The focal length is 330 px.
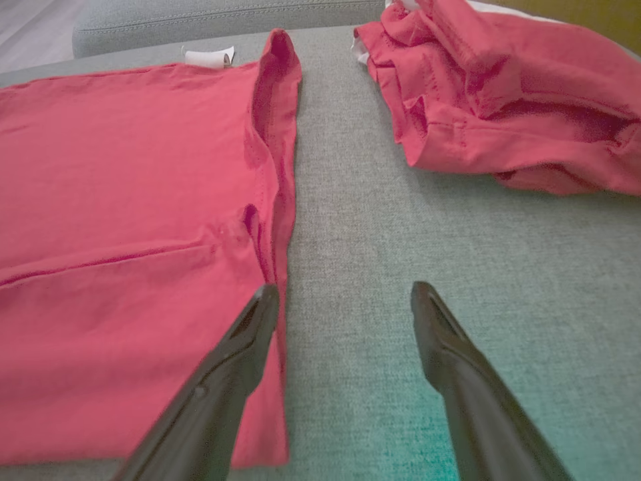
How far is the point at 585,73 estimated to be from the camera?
131 millimetres

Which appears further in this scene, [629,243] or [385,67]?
[385,67]

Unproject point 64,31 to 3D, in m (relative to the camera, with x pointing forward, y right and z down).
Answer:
(1.441, -1.065, -0.868)

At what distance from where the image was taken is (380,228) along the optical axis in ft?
0.479

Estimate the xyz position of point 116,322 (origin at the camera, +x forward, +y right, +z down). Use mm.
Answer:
(128, -79, 32)

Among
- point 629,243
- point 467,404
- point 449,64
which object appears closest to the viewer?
point 467,404

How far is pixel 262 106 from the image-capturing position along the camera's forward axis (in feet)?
0.639

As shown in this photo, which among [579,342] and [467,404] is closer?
[467,404]

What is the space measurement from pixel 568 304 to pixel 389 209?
0.082 meters

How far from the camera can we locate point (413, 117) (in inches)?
6.62

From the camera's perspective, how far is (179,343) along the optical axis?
4.75 inches

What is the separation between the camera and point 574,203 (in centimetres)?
14.9

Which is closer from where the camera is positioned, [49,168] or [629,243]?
[629,243]

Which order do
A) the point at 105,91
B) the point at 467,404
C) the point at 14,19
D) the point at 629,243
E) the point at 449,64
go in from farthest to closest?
the point at 14,19 → the point at 105,91 → the point at 449,64 → the point at 629,243 → the point at 467,404

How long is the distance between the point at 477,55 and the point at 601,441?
151 millimetres

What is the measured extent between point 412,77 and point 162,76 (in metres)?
0.176

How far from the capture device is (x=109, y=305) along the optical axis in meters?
0.133

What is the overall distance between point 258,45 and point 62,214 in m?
0.204

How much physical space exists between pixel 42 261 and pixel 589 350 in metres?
0.225

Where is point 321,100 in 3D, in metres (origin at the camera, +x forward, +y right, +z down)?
(0.210, 0.001, -0.086)

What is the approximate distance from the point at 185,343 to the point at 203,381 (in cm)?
5.5

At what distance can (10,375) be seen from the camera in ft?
0.393

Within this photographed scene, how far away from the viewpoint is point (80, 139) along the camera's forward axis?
200 mm
